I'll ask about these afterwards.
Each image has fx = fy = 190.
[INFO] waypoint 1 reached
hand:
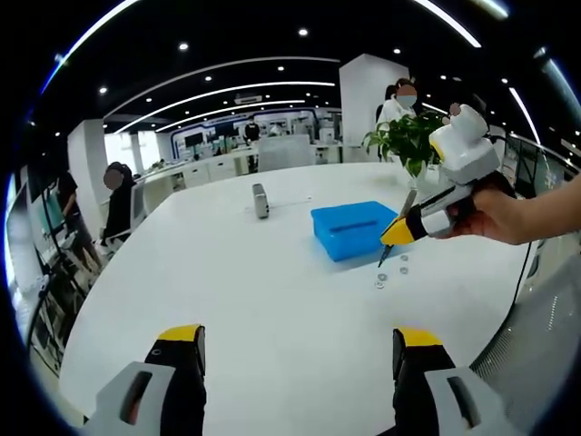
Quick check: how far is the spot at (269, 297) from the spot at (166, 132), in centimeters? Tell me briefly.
About 668.2 cm apart.
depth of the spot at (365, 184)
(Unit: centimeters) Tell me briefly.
The camera is 71.8 cm from the spot at (365, 184).
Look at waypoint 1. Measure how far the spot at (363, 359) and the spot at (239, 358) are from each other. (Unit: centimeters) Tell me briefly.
I get 14.5 cm.
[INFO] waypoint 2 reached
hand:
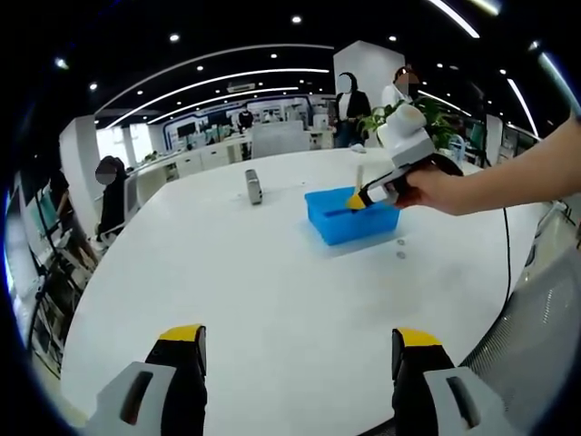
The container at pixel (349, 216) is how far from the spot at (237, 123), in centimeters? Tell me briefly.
Just about 497.2 cm.
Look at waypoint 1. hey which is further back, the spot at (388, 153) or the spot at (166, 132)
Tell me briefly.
It would be the spot at (166, 132).
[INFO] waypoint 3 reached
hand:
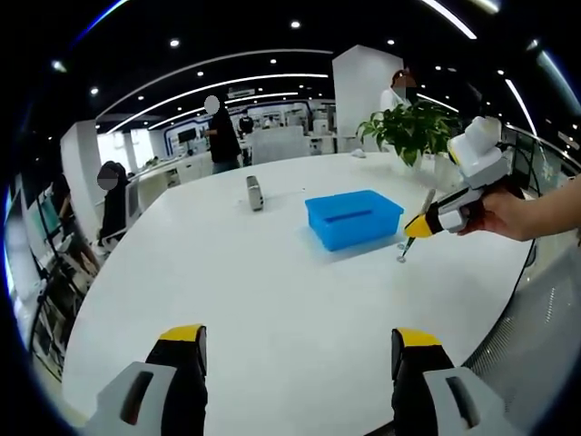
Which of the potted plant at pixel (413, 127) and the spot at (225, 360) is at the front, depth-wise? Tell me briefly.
That's the spot at (225, 360).
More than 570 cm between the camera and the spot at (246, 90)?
nope
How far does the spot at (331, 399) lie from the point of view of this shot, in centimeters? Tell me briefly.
Roughly 13.5 cm from the viewpoint.
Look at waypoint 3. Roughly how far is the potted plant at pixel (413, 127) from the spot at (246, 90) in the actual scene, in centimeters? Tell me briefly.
The distance is about 501.7 cm.
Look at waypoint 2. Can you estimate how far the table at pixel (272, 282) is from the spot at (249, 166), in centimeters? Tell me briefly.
The distance is about 74.8 cm.
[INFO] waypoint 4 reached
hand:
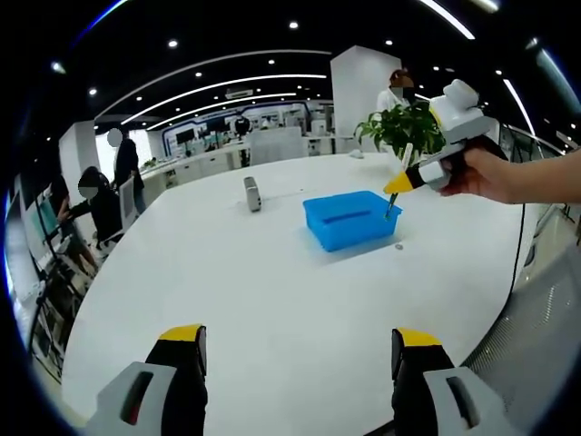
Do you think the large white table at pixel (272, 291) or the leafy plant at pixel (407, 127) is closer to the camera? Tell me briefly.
The large white table is closer.
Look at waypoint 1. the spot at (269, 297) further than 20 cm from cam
yep
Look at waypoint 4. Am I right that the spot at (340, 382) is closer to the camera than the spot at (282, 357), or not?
yep
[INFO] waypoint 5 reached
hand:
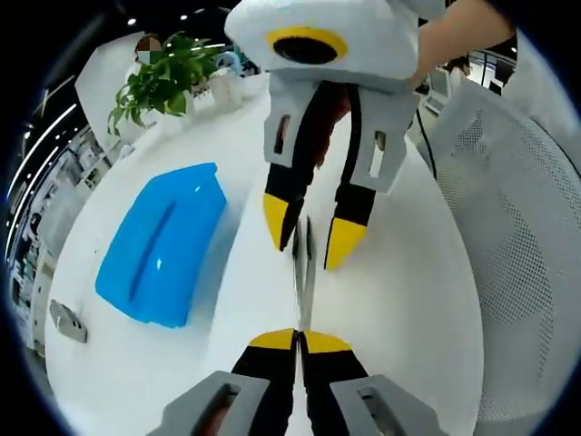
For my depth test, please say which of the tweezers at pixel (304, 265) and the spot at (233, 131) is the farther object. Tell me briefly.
The spot at (233, 131) is farther.
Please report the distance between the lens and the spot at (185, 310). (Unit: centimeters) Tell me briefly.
I'd say 13.6 cm.
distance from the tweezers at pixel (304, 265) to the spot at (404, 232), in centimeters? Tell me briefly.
Just about 9.9 cm.
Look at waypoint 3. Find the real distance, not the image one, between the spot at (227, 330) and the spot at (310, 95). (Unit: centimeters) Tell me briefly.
Straight line: 562.7 cm.
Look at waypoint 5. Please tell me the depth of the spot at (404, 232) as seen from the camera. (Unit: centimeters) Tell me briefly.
It's about 16.4 cm away.
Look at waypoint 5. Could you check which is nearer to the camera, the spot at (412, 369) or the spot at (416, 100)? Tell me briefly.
The nearer one is the spot at (416, 100).
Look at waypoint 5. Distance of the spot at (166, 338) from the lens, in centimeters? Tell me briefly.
Approximately 12.9 cm.
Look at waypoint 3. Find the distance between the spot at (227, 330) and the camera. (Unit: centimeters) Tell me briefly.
It's about 21.2 cm away.
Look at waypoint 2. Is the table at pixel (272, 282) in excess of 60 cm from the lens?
nope
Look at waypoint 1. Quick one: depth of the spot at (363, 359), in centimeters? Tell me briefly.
Depth: 17.6 cm.
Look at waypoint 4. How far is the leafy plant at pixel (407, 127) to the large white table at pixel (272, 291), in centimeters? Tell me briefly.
Somewhere around 66.5 cm.
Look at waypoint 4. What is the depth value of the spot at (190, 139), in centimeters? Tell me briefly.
360.2 cm from the camera.
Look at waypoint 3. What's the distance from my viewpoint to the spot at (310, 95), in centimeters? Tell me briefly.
The spot at (310, 95) sits about 422.4 cm away.
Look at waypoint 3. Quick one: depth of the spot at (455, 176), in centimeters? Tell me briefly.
Roughly 51.8 cm.
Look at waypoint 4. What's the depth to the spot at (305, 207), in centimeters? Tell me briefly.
It's about 37.1 cm away.
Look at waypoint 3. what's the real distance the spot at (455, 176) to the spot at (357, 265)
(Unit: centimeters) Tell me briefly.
My estimate is 59.9 cm.
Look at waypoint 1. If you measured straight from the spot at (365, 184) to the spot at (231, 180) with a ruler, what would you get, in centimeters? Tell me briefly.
approx 69.0 cm
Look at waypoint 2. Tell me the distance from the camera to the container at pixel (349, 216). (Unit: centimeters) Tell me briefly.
29.9 cm from the camera.
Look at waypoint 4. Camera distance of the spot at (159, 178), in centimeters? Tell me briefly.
Roughly 256.2 cm from the viewpoint.
